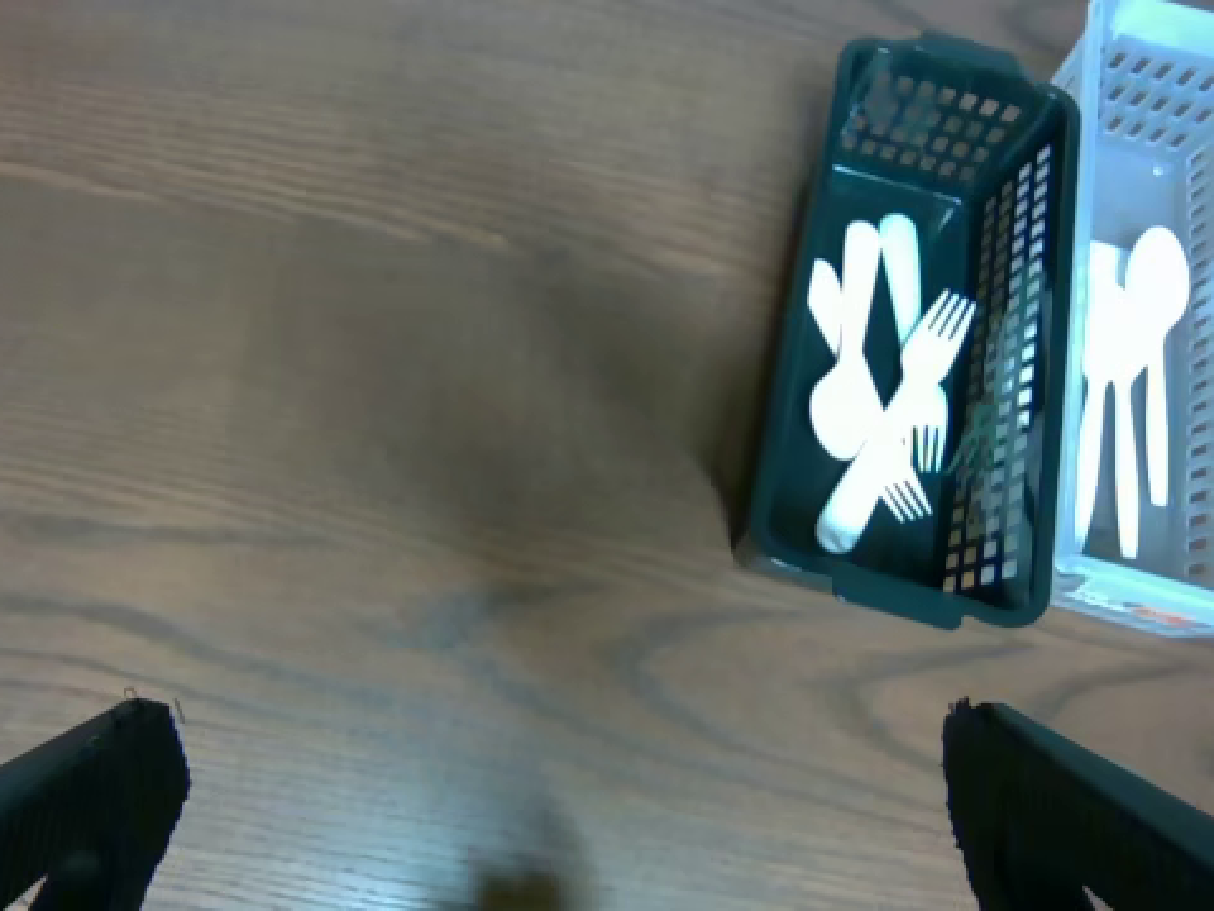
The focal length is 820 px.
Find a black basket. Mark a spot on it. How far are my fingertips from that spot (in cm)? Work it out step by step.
Where the fingertips would meet: at (546, 747), depth ≈ 9.5 cm
Black basket: at (949, 148), depth ≈ 46.7 cm
Ahead = object depth − fingertip depth = 46.7 − 9.5 = 37.2 cm
Right of the fingertips ≈ 22.7 cm
Down from the fingertips ≈ -21.0 cm
Distance = √(ahead² + right² + down²) = √(37.2² + 22.7² + (-21.0)²) = 48.4 cm
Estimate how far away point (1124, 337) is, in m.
0.459
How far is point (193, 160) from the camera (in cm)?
48.1
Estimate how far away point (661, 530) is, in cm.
42.6
